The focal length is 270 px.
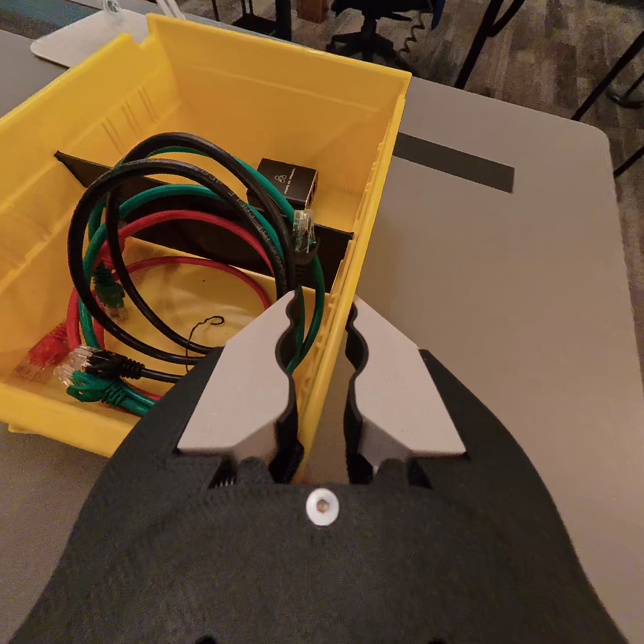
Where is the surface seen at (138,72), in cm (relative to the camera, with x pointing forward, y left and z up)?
(20.6, 14.0, 19.0)

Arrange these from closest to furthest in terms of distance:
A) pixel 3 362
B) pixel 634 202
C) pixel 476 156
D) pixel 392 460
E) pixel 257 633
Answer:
pixel 257 633, pixel 392 460, pixel 3 362, pixel 476 156, pixel 634 202

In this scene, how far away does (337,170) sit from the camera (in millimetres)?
264

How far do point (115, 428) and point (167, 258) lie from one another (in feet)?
0.418

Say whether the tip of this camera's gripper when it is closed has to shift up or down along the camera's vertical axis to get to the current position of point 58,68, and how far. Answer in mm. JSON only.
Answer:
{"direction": "up", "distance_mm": 312}

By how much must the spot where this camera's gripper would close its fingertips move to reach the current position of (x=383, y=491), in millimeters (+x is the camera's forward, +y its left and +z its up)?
(-101, -12, -47)

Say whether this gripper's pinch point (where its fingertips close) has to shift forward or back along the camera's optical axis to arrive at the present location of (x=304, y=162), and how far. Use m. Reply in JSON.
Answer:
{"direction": "forward", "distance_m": 0.114}

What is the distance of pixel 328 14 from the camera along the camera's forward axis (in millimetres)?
2091

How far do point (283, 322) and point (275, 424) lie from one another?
0.046m

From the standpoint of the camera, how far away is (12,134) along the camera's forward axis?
0.149m

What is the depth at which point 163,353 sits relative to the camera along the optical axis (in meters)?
0.166

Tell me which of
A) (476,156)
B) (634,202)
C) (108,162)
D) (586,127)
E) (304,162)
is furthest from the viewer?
(634,202)

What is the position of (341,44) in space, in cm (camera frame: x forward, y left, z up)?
(183.2, -13.3, 188.2)

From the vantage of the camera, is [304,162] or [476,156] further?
[476,156]

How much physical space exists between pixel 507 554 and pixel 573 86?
3.061 metres

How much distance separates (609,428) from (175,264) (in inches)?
14.39

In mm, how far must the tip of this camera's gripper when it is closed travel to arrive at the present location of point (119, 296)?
148

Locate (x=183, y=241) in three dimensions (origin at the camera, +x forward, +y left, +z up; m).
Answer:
(0.205, 0.105, 0.061)

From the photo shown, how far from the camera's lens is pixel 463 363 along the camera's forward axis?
21.8cm

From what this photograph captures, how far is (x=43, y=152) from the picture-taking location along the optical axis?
0.536 feet

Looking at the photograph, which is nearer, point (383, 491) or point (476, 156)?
point (383, 491)

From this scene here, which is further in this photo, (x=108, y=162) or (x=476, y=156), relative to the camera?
(x=476, y=156)

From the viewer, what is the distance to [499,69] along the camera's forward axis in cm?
193.8

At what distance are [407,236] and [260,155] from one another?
169 millimetres

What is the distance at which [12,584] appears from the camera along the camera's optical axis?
0.147m

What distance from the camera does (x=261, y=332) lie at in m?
0.101

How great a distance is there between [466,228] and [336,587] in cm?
31.1
